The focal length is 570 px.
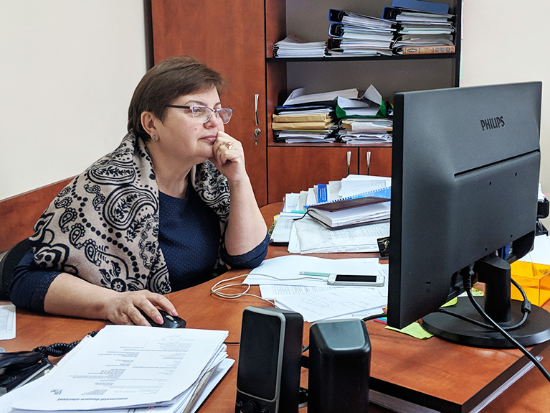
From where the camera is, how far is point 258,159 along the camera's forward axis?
313 centimetres

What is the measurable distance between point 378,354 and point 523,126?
517 millimetres

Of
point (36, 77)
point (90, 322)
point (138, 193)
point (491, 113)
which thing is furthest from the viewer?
point (36, 77)

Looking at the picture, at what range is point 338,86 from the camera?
11.0 ft

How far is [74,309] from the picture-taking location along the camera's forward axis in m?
1.29

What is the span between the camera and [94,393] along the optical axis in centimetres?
87

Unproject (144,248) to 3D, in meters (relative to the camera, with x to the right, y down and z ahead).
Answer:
(-0.35, 0.11, 1.54)

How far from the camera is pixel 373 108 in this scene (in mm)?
3102

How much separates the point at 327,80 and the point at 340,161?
2.01 feet

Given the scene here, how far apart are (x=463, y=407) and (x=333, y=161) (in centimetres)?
225

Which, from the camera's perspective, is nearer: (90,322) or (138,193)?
(90,322)

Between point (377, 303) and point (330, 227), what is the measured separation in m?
0.62

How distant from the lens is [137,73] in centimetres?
310

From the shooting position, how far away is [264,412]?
0.78 metres

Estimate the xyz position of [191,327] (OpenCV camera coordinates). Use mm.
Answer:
(-178, 255, 1211)

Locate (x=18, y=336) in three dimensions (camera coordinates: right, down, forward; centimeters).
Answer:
(-54, 27, 120)

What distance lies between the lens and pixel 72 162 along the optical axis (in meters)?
2.52

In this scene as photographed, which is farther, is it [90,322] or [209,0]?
[209,0]

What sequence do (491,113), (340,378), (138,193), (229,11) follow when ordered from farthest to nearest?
(229,11) > (138,193) > (491,113) > (340,378)

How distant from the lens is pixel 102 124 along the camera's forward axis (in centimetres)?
277

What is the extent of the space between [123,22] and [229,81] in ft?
2.02

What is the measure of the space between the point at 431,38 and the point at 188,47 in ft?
4.18

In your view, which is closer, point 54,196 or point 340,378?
point 340,378
